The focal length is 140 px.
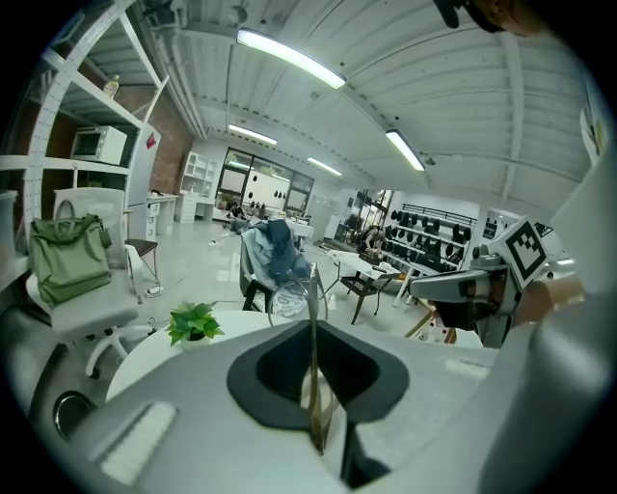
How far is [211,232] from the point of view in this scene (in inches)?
118.87

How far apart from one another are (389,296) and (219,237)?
3613 millimetres

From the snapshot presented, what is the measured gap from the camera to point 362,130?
2.19 m

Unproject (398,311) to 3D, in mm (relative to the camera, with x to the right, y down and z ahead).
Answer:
(1359, 966, 1955)

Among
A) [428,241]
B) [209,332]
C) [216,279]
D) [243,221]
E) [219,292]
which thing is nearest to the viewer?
[209,332]

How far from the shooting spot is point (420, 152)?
2.10 metres

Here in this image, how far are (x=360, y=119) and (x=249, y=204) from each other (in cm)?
398.1

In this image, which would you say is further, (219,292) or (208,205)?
(208,205)

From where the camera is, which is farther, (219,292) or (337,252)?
(337,252)

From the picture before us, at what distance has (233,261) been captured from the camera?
2.07 meters

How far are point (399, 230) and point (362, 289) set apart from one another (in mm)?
2503

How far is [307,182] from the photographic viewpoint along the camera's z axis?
4602 mm

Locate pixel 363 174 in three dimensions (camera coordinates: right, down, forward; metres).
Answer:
(1.633, -2.291, 4.042)

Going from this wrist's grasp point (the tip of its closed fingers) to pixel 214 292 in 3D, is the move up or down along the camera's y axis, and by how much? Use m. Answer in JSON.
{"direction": "down", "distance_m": 0.385}

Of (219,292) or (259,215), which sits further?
(259,215)

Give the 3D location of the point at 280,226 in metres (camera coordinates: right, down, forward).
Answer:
(-0.179, -0.132, 0.837)

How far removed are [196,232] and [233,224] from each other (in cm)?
103.5

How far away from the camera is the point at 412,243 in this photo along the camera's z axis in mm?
2929

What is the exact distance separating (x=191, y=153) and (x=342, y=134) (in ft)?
12.43

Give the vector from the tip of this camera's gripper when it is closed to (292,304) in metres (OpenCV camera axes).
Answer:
(-0.109, 0.260, 0.675)

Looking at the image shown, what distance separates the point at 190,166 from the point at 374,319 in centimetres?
518.1

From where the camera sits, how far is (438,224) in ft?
8.07

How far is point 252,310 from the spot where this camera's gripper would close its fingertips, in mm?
669

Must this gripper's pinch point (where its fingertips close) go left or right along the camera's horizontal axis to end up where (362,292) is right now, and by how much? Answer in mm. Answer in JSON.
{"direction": "right", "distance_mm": 537}

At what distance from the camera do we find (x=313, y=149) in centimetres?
325.8

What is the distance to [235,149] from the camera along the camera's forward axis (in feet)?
12.27

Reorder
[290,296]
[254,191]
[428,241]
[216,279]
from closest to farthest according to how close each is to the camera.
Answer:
[290,296]
[216,279]
[428,241]
[254,191]
